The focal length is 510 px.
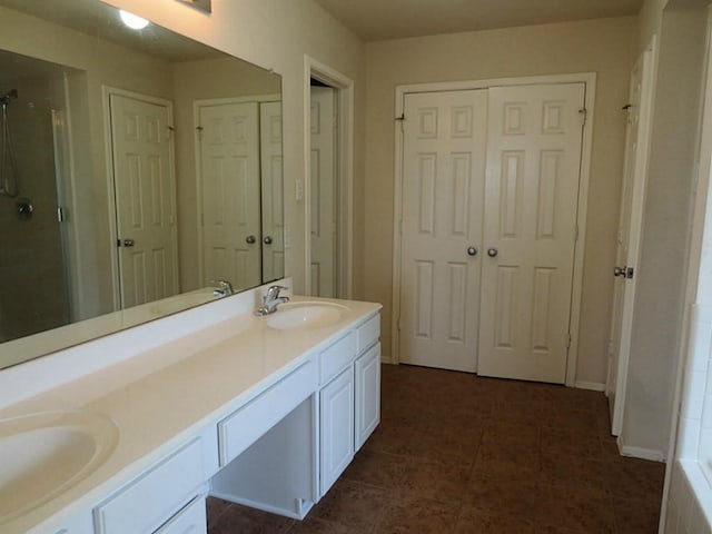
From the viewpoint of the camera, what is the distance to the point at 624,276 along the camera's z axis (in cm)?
274

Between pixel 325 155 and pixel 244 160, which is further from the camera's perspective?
pixel 325 155

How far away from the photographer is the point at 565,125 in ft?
10.8

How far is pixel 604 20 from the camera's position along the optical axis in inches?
124

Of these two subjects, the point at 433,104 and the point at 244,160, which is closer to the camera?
the point at 244,160

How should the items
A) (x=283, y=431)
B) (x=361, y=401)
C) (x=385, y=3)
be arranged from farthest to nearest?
(x=385, y=3) → (x=361, y=401) → (x=283, y=431)

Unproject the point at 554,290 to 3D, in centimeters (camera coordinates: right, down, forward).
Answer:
(135, 16, 347)

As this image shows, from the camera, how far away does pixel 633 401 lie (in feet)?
8.32

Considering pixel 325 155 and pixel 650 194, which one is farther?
pixel 325 155

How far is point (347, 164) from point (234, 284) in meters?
1.51

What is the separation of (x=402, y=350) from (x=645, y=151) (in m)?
2.17

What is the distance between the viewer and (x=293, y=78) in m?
2.64

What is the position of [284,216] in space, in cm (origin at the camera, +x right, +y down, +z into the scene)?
(-37, -26, 262)

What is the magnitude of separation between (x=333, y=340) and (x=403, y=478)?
840mm

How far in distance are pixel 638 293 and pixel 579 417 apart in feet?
3.18

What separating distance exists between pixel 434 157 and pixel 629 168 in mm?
1245

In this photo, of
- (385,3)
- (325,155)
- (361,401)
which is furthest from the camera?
(325,155)

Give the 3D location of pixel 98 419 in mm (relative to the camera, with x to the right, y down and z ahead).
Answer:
(-623, 370, 1232)

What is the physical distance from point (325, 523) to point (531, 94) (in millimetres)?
2830

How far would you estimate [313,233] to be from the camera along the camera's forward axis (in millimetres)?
3527

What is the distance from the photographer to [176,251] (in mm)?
1959

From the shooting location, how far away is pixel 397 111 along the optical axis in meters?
3.66

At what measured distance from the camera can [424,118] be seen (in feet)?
11.9
